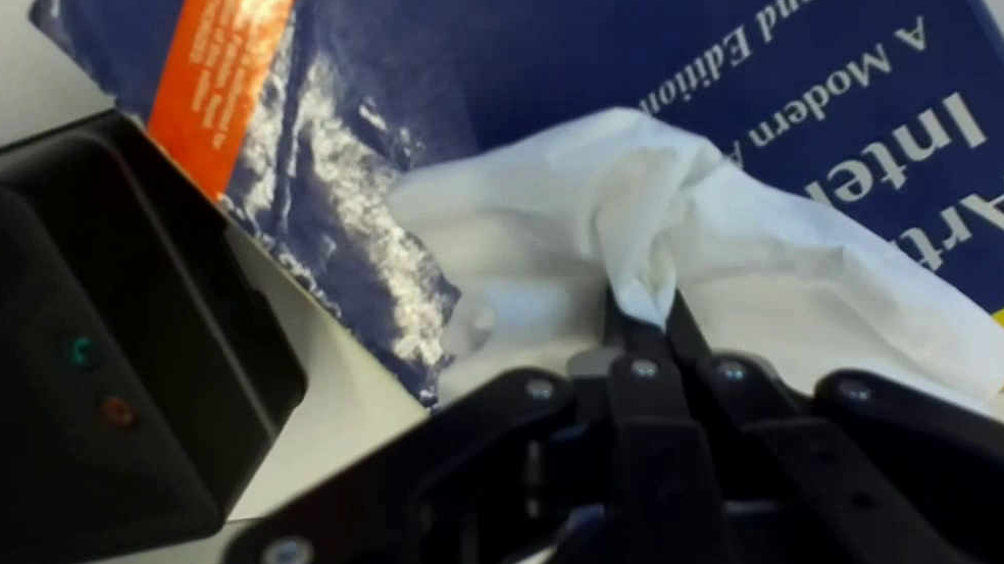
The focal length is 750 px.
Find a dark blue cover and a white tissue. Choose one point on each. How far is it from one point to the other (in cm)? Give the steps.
Dark blue cover: pixel (515, 5), depth ~ 18.0 cm
White tissue: pixel (615, 202), depth ~ 15.2 cm
Offset in the image plane ~ 5.3 cm
Depth offset = 18.0 - 15.2 = 2.8 cm
Straight-line distance = sqrt(offset in the image plane**2 + depth offset**2) = sqrt(5.3**2 + 2.8**2) = 6.0 cm
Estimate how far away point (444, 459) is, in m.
0.102
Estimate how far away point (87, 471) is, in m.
0.195
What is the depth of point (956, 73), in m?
0.177
